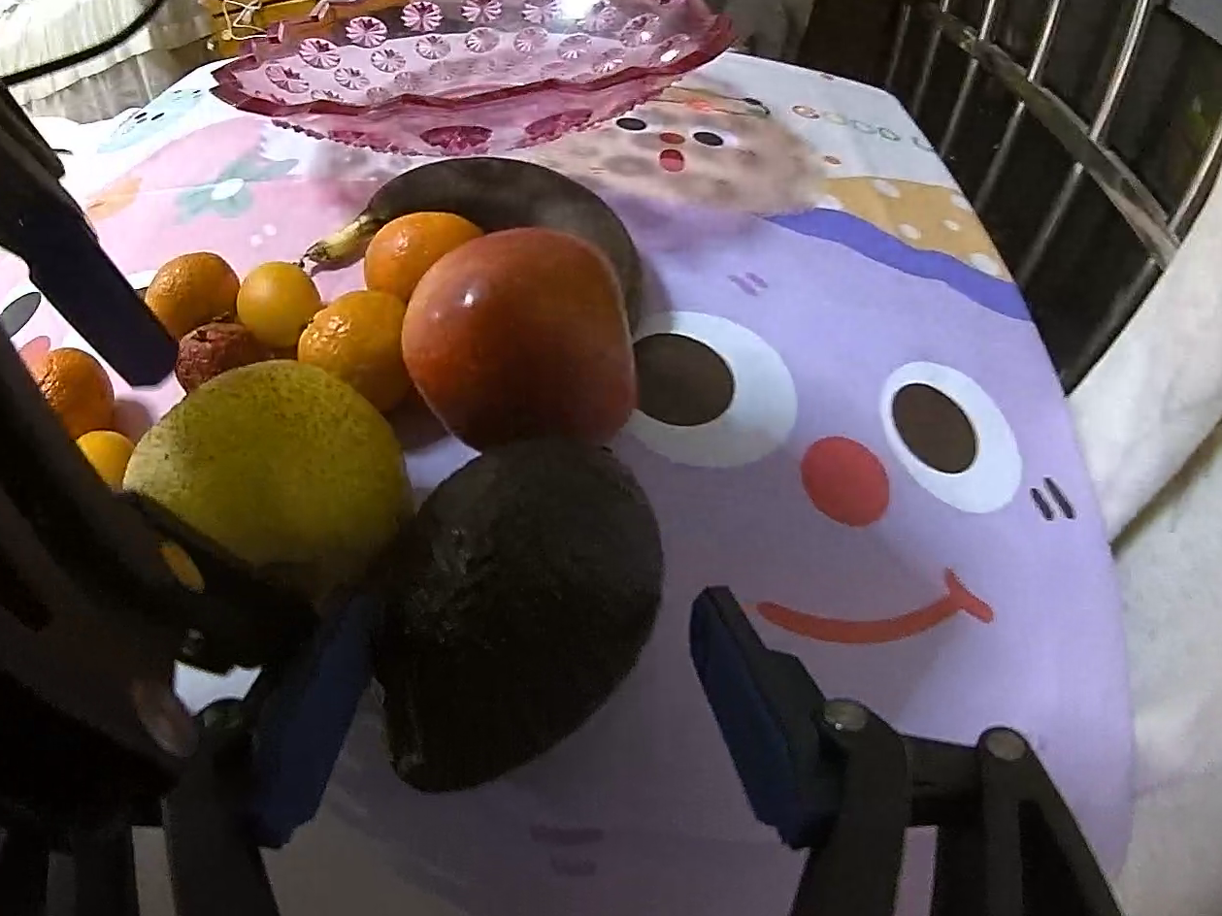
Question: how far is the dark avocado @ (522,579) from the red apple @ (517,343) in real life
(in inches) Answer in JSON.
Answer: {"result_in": 2.1}

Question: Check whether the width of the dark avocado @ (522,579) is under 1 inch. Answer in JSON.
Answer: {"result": false}

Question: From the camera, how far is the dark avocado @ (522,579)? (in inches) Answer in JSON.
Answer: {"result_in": 4.1}

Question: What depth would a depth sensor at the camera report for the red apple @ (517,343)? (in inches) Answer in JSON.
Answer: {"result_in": 5.2}

